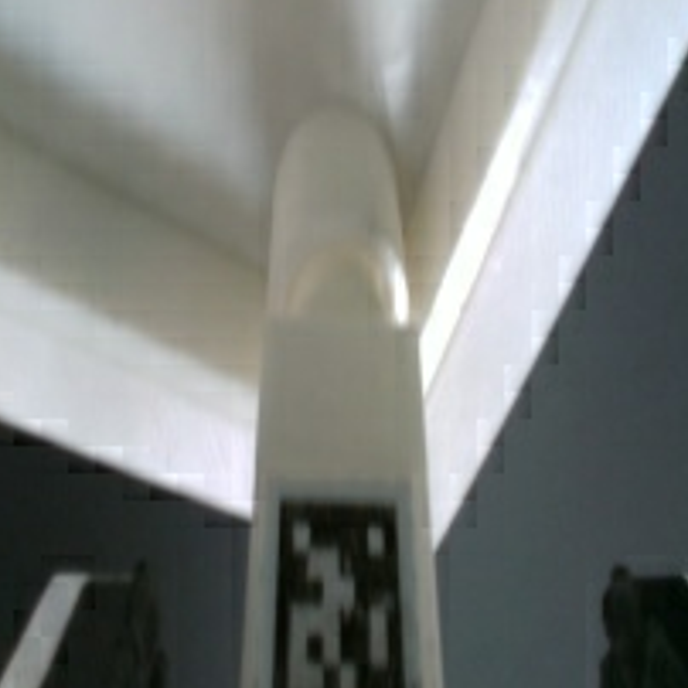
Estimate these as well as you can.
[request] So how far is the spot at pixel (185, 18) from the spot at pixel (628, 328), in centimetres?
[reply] 14cm
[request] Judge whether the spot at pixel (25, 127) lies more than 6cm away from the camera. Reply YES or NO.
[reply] YES
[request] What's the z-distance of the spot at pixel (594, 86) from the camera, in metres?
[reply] 0.10m
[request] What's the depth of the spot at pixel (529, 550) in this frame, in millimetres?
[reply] 208mm
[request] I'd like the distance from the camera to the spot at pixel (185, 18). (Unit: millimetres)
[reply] 120mm
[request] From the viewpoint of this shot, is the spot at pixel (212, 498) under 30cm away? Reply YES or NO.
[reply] YES
